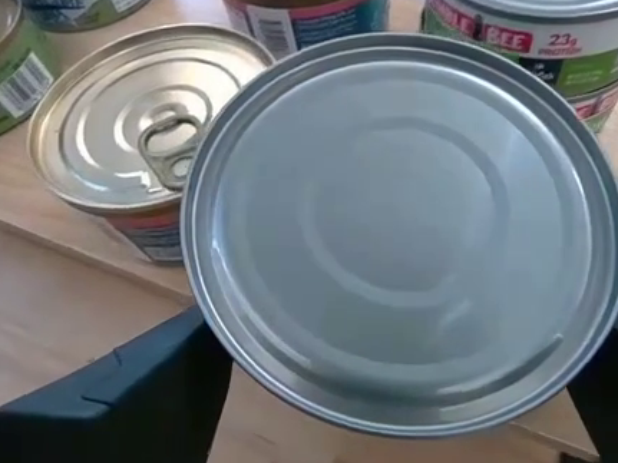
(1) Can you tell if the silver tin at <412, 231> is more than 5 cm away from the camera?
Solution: yes
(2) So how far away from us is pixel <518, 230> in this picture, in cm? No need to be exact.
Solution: Its depth is about 8 cm.
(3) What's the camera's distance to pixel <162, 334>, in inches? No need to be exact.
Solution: The camera is 3 in from pixel <162, 334>.
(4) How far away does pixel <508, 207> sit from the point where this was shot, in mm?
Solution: Roughly 81 mm from the viewpoint.
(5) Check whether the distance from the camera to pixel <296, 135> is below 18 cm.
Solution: yes
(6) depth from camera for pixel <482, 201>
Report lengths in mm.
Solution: About 82 mm from the camera.
